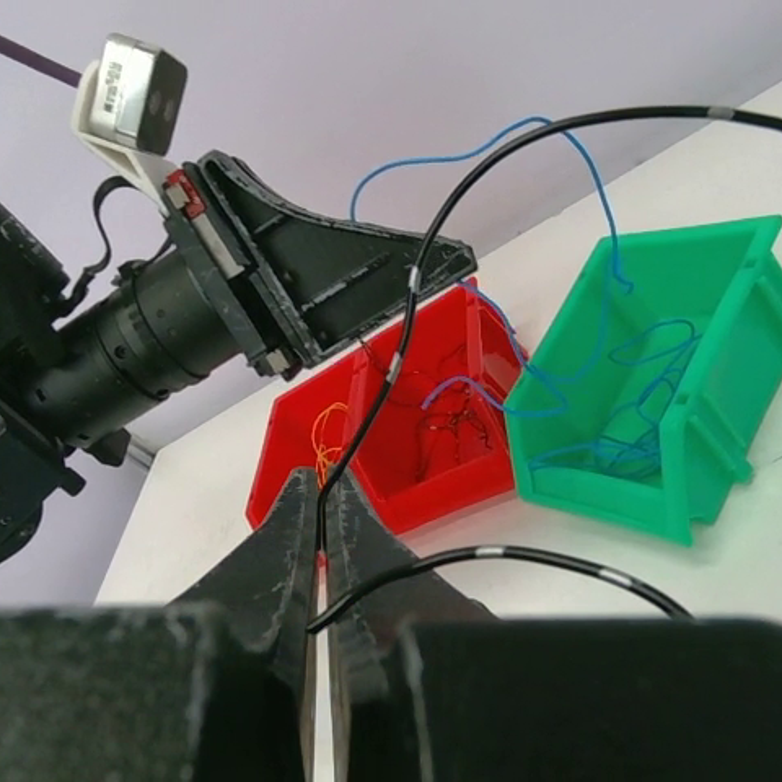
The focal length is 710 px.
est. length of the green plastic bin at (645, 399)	18 centimetres.
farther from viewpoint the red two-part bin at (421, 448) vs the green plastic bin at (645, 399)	The red two-part bin.
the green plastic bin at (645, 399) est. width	13 centimetres.
